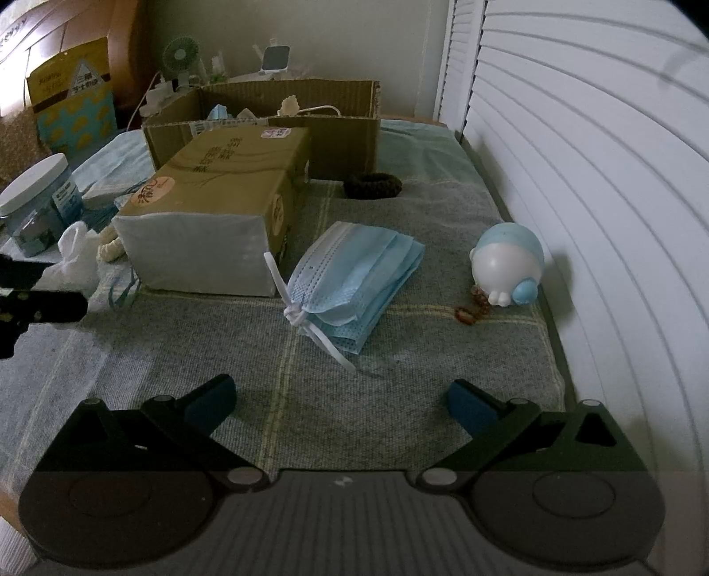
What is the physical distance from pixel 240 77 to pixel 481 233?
0.893 meters

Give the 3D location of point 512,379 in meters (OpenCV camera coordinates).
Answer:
(0.088, 0.040, 0.155)

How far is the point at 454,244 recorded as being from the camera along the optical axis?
0.218 meters

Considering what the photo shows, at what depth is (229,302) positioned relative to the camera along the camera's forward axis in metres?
0.185

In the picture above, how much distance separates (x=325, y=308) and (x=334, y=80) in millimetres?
305

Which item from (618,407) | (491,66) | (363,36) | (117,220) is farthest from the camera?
(363,36)

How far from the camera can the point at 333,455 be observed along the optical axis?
0.428 feet

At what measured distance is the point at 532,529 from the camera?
0.037 meters

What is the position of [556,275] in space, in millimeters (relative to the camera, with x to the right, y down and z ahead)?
(147, -19, 197)

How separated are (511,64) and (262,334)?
351 millimetres

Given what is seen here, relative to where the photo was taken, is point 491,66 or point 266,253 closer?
point 266,253

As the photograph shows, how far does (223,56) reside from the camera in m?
0.749

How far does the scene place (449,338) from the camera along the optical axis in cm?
17.2

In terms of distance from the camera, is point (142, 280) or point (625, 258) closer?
point (625, 258)

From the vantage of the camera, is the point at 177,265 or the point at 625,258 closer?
the point at 625,258

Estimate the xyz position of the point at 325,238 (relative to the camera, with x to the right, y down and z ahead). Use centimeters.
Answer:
(-1.1, -3.6, 18.3)

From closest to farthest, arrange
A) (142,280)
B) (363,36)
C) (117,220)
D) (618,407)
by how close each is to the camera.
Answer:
(618,407) → (117,220) → (142,280) → (363,36)

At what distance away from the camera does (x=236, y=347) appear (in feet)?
0.542

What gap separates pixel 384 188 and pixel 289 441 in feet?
0.638

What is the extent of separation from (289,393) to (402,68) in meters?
0.961

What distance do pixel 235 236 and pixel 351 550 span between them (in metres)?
0.147

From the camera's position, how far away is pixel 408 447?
13.3 cm

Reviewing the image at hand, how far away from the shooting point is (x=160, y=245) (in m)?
0.162
